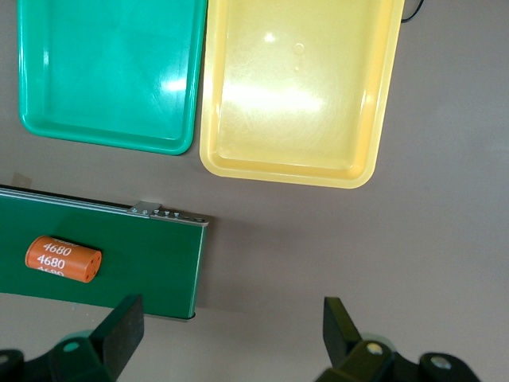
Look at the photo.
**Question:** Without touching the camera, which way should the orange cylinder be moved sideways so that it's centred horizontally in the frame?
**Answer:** right

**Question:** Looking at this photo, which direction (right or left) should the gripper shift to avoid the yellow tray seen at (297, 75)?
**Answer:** left

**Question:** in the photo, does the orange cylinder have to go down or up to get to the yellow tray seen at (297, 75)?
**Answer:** up

